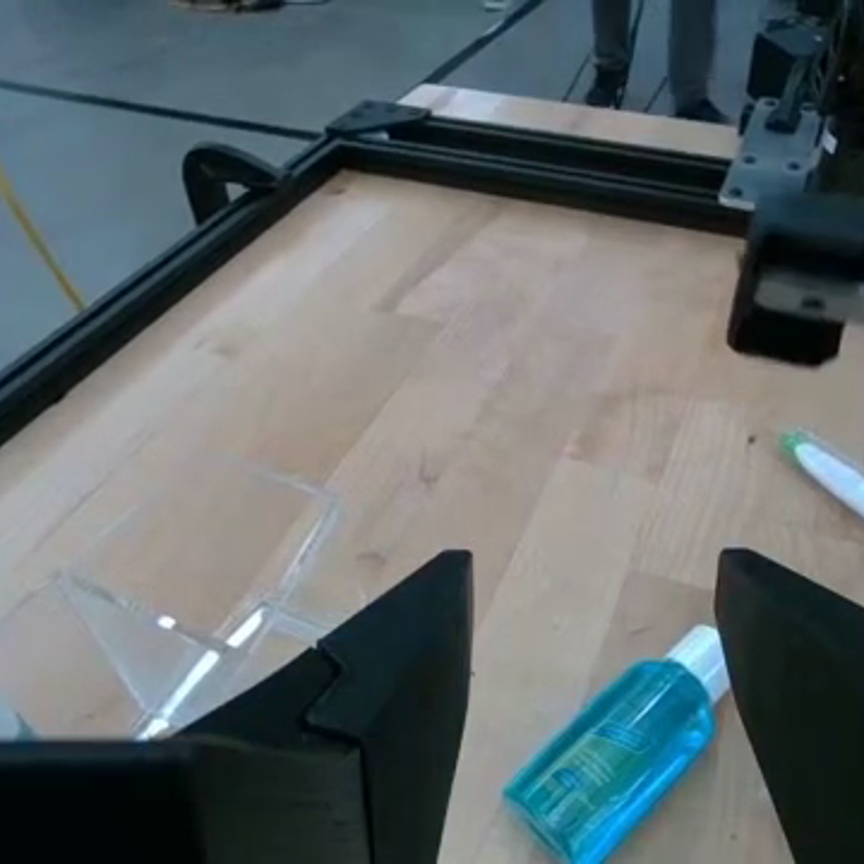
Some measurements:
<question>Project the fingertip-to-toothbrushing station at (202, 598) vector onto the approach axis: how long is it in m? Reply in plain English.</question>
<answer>It's 0.167 metres.</answer>
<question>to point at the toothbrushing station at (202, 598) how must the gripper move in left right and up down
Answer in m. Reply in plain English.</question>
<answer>Needs 0.135 metres to the left and 0.107 metres down to point at the toothbrushing station at (202, 598).</answer>
